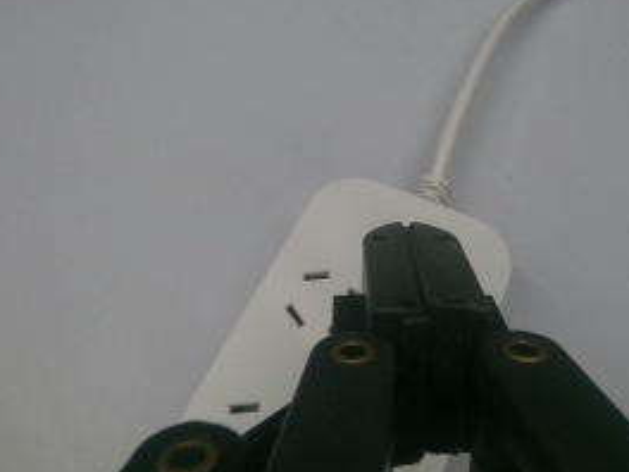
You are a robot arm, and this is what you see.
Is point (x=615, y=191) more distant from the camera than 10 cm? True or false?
True

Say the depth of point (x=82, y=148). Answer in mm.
Close to 225 mm.

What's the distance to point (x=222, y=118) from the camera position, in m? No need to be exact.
0.23 m, roughly.

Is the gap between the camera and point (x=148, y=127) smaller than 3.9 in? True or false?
False

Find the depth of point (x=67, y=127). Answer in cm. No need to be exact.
It's 23 cm away.

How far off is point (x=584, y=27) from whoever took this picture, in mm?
Looks like 250 mm.

